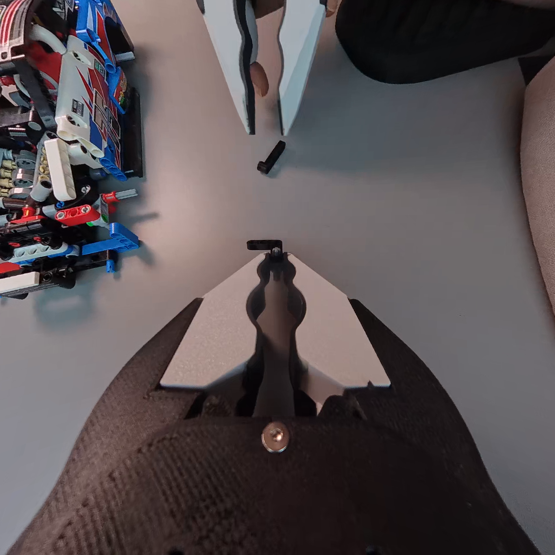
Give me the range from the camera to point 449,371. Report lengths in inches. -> 5.3 inches.
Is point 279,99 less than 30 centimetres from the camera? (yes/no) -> Yes.
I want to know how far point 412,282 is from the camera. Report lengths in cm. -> 15.1 centimetres.
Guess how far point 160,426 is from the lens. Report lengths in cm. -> 5.5 centimetres.
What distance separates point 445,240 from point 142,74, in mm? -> 308 millimetres.
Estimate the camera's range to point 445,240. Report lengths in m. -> 0.158 metres.
